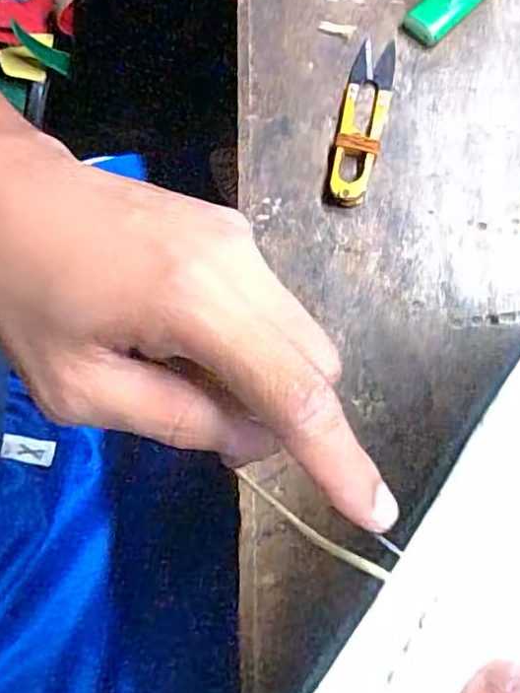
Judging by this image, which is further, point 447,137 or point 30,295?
point 447,137

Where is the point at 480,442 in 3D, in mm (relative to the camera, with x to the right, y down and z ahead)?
(69, 27, 190)

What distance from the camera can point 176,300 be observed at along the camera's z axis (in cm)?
17.2

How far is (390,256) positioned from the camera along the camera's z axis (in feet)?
0.97

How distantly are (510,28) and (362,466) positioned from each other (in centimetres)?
27.3

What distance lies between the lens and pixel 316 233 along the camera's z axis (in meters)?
0.30

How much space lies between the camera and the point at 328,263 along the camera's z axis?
0.30 meters

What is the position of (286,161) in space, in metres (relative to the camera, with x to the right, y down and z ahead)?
(0.015, -0.099, 0.305)

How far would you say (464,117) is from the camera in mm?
303

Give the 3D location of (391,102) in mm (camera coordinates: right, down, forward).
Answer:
(72, -134, 304)

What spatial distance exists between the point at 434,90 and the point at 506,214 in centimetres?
8.0

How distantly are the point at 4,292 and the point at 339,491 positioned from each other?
11.4cm

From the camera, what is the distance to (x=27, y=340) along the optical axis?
19.0 cm

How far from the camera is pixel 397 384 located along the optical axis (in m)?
0.29

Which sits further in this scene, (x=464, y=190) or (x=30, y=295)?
(x=464, y=190)

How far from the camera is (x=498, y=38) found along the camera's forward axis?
30.6 centimetres

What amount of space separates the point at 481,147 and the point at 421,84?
4.9cm

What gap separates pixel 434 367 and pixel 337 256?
71 millimetres

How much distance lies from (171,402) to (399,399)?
0.13 meters

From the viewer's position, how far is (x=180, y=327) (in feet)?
0.57
